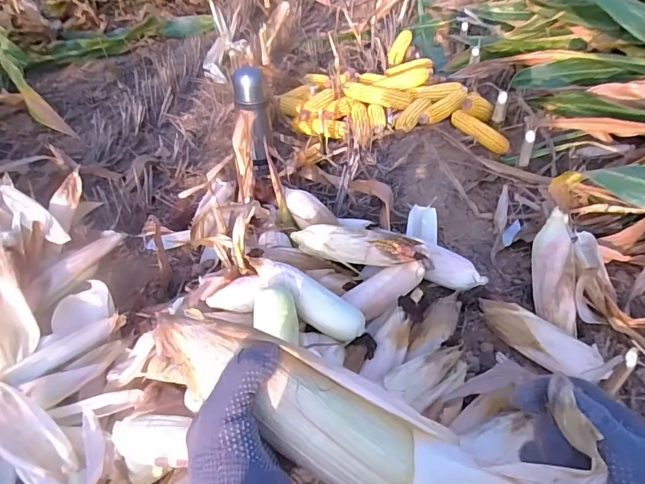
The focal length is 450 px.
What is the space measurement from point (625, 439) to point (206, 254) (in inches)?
36.32

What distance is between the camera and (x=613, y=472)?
0.768 feet

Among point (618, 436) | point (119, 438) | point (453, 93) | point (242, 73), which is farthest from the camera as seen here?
point (453, 93)

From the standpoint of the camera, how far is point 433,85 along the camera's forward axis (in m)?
1.501

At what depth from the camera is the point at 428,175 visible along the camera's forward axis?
1.167 meters

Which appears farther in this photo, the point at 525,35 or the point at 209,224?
the point at 525,35

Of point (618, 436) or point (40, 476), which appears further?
point (40, 476)

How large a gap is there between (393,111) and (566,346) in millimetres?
909

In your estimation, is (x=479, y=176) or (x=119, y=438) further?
(x=479, y=176)

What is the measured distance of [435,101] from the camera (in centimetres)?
143.8

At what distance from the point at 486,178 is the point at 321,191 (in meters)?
0.455

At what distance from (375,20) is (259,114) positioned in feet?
3.532

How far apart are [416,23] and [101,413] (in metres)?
2.100

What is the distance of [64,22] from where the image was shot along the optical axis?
83.07 inches

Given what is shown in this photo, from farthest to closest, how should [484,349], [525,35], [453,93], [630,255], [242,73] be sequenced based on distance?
[525,35]
[453,93]
[242,73]
[630,255]
[484,349]

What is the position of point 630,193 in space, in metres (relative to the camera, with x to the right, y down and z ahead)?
(0.678, -0.107, 0.986)

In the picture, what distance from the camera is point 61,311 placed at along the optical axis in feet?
2.873

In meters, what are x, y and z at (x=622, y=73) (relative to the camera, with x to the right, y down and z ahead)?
(0.904, -0.508, 1.349)

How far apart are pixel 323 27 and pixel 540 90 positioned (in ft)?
3.951

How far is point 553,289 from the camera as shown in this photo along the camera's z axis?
0.829 m

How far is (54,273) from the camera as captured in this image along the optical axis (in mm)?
927

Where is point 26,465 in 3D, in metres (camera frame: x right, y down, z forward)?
(-0.433, 0.327, 0.653)

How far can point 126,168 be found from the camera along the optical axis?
134.0 centimetres
